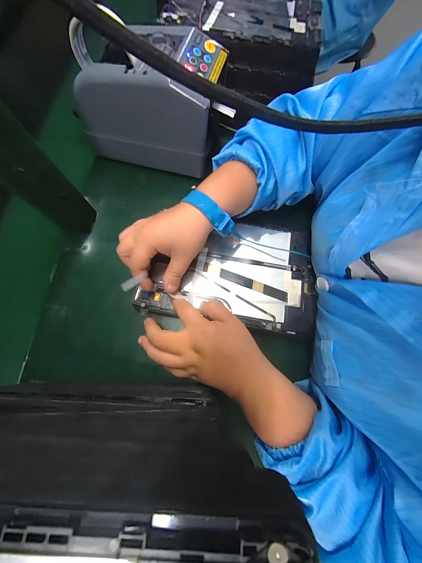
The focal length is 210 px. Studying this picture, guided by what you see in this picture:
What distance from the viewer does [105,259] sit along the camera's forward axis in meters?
0.308

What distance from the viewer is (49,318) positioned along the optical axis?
0.951 ft

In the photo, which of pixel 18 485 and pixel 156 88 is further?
pixel 156 88

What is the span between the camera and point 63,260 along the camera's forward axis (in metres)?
0.309

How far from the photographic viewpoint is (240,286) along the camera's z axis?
28.1 centimetres

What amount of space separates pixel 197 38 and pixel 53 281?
1.195 feet

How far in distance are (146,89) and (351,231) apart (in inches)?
10.67

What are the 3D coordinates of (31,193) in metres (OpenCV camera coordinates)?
(-0.209, -0.103, 0.247)

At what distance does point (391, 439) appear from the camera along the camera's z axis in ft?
0.491

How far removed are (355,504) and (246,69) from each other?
1.732 feet

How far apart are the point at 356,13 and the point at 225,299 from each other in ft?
4.038

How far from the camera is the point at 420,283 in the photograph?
0.156 metres

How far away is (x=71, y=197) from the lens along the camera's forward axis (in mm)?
281

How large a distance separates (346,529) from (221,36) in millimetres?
576

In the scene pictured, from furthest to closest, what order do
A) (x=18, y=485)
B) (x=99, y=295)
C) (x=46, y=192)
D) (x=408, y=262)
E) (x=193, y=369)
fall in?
(x=99, y=295) > (x=46, y=192) > (x=193, y=369) > (x=408, y=262) > (x=18, y=485)

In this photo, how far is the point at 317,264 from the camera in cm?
25.0

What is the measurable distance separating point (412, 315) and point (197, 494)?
17.3cm

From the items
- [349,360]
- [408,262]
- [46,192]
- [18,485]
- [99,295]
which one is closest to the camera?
[18,485]

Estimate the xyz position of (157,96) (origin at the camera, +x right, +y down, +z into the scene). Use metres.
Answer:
(-0.063, -0.218, 0.250)

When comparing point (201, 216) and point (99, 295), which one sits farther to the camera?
point (99, 295)

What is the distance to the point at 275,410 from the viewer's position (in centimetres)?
20.4

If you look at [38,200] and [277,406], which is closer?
[277,406]

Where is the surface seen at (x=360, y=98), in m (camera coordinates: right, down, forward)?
(0.139, -0.170, 0.198)
